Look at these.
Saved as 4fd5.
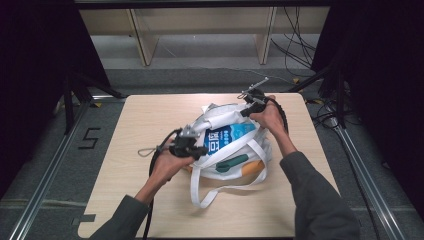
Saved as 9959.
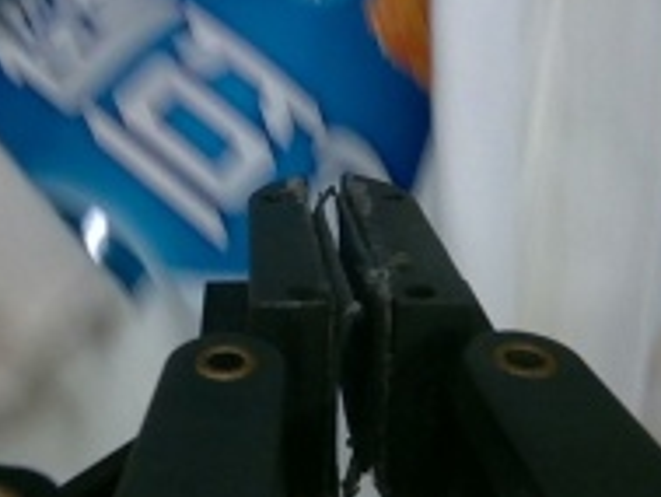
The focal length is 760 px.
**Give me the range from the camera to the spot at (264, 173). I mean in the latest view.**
About 14.8 centimetres

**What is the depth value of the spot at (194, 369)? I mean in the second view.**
About 7.0 centimetres

